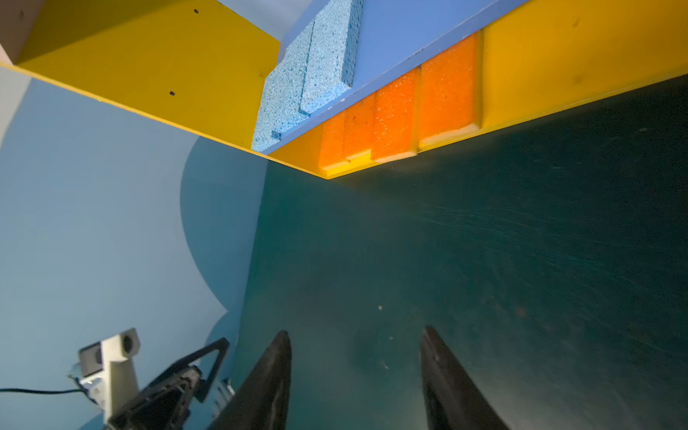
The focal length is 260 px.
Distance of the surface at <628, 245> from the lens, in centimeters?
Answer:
About 18.6 centimeters
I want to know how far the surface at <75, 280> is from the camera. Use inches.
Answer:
About 23.1 inches
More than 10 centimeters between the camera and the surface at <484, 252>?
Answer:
Yep
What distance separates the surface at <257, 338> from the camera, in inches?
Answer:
About 24.1 inches
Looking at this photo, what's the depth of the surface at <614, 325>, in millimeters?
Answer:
About 187 millimeters
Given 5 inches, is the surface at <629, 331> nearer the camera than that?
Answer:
Nope
